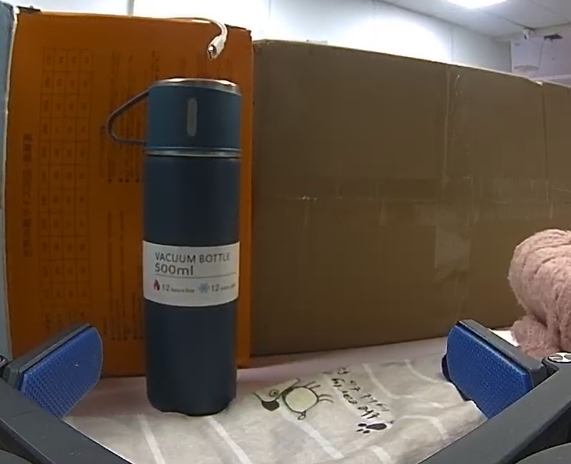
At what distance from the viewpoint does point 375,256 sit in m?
0.495

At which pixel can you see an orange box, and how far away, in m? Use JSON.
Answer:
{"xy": [76, 191], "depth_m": 0.375}

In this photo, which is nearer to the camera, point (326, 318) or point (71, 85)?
point (71, 85)

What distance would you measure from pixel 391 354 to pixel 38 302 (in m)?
0.308

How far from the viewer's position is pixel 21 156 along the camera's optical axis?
362 millimetres

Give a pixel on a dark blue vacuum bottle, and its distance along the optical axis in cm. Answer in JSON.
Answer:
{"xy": [191, 248], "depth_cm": 33.7}

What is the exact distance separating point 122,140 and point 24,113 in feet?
0.291

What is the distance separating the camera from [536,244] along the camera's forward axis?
0.982ft

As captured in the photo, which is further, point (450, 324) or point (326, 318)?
point (450, 324)

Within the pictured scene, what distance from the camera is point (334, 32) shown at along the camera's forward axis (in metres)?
4.504

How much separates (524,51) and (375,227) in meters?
6.105

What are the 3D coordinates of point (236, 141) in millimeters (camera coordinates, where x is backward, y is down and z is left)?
(-355, -61, 33)

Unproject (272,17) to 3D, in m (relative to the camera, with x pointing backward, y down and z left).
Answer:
(-4.199, -1.786, 0.108)

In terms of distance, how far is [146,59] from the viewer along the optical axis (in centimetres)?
37.7

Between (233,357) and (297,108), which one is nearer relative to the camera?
(233,357)

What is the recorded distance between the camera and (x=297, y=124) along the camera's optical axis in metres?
0.455

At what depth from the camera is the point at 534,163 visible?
0.552 m

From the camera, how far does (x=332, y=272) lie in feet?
1.577

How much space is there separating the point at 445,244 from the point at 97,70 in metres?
0.364
